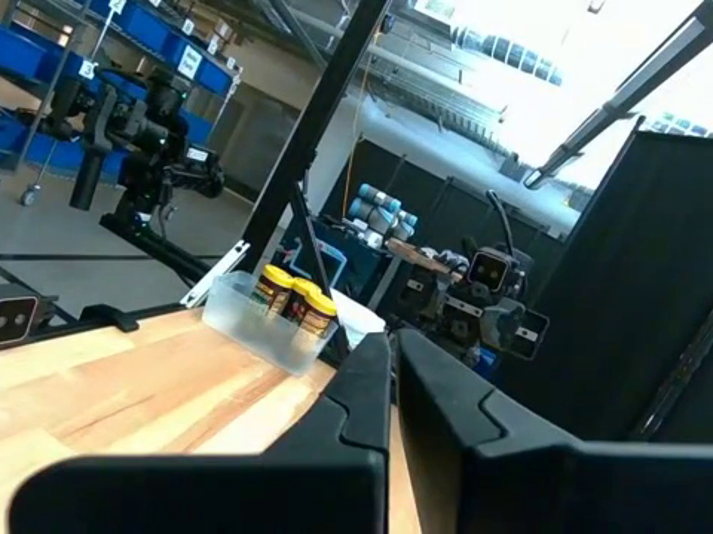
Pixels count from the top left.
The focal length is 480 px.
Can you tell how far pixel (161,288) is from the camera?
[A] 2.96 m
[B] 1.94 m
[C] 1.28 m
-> A
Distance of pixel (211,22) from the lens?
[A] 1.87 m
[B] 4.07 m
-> B
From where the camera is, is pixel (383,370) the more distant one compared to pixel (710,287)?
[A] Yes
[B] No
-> B
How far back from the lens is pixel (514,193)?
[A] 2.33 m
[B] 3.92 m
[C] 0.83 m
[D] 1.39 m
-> B
